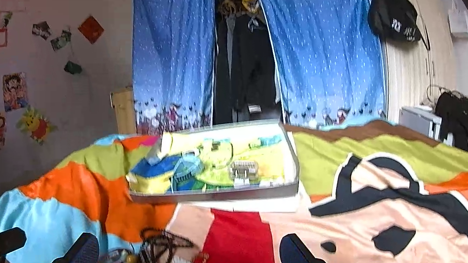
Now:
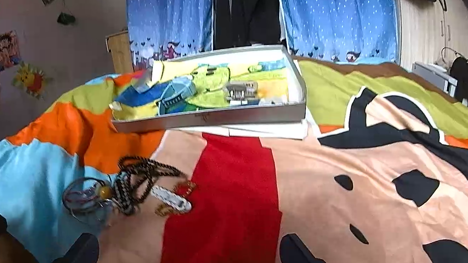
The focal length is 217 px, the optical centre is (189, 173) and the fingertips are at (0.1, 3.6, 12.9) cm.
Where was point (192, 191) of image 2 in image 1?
[207, 261]
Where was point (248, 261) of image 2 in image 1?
out of view
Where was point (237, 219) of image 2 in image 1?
out of view
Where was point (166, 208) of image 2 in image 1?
out of view
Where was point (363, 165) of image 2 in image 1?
[346, 230]
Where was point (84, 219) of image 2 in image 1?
out of view
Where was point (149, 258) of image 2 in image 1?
out of view
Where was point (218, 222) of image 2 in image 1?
out of view
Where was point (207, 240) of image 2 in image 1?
out of view
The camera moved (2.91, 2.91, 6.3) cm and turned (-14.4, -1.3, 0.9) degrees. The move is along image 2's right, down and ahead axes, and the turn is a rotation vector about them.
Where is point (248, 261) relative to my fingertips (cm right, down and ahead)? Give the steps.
Same point in image 1: out of view, so can't triangulate
Estimated depth ≈ 16.8 cm
Right of the camera ≈ 5.0 cm
Down from the camera ≈ 7.5 cm
From the fingertips = (right, down, depth) - fingertips = (5.0, 7.5, 16.8) - (0.1, 3.6, 12.9) = (4.9, 3.9, 3.9) cm
If I closed now, would that point be between the fingertips? no
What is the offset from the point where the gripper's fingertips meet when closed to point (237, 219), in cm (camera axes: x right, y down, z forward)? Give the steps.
Same point in image 1: out of view, so can't triangulate
Estimated depth ≈ 20.8 cm
Right of the camera ≈ 4.8 cm
Down from the camera ≈ 4.5 cm
From the fingertips = (right, down, depth) - fingertips = (4.8, 4.5, 20.8) - (0.1, 3.6, 12.9) = (4.7, 0.9, 7.9) cm
If I closed now, would that point be between the fingertips? no
